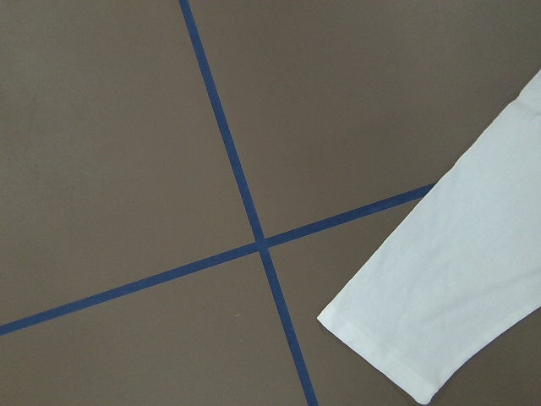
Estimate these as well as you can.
**Guess how far the spot at (362, 194) is from the lens. Reply in plain English.**
Roughly 39.7 centimeters.

**Guess how far the spot at (406, 32) is from the lens. Reply in plain English.**
Roughly 40.7 centimeters.

**Guess how far the spot at (389, 85) is from the lens. Reply in plain English.**
Roughly 40.4 centimeters.

